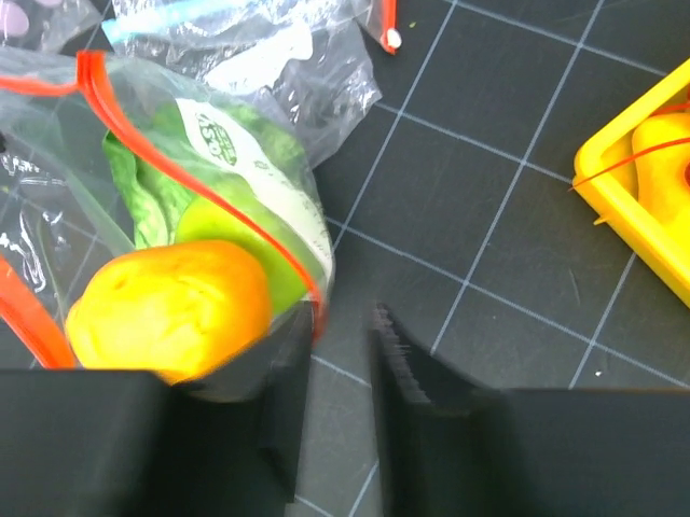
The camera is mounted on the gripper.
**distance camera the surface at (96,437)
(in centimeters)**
3

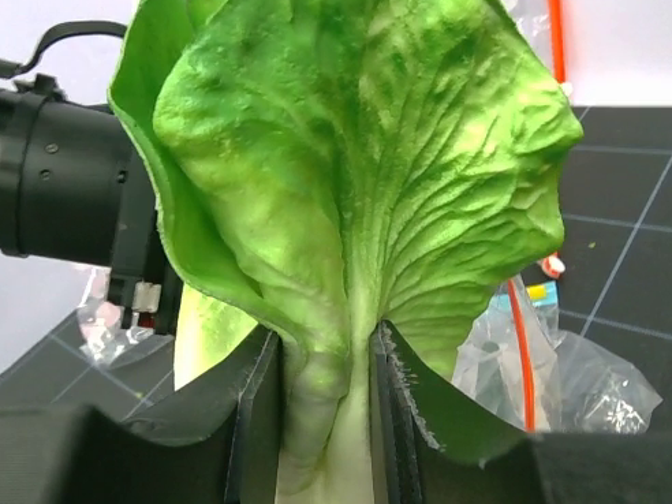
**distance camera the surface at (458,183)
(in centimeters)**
13

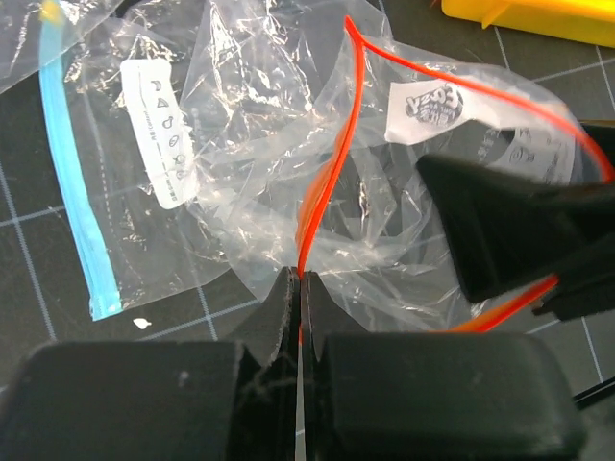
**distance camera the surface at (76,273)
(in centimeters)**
27

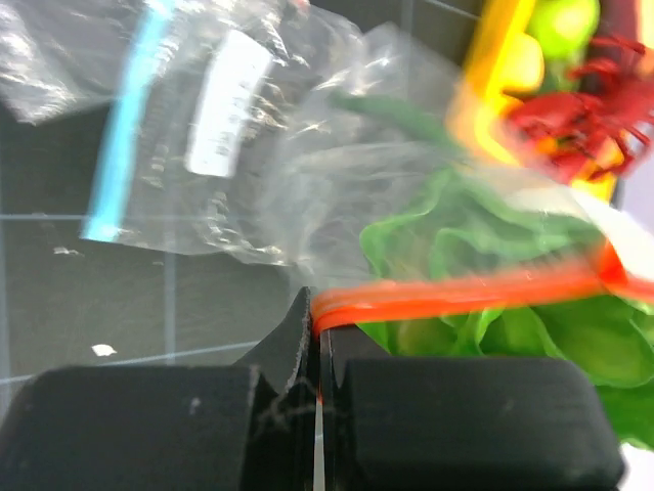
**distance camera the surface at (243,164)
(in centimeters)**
31

